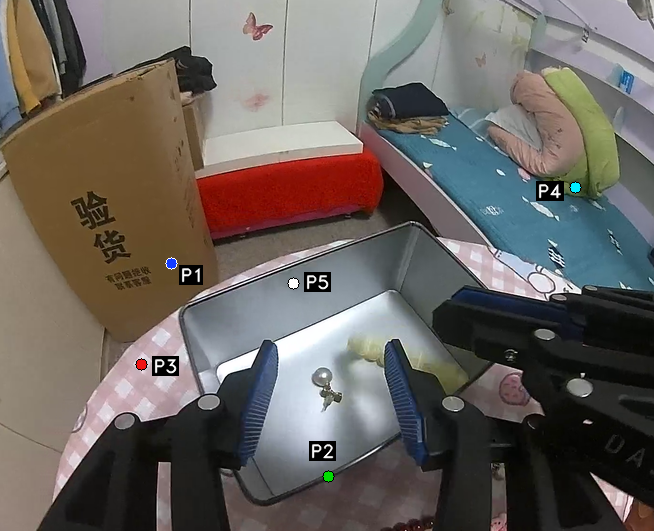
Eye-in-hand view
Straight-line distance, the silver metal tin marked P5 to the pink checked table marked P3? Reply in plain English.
13.0 cm or so.
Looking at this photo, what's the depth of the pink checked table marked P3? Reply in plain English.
It's 17.1 cm away.
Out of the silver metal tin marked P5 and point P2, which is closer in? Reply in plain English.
It's point P2.
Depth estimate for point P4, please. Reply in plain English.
98.9 cm.
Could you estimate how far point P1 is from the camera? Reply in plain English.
76.0 cm from the camera.
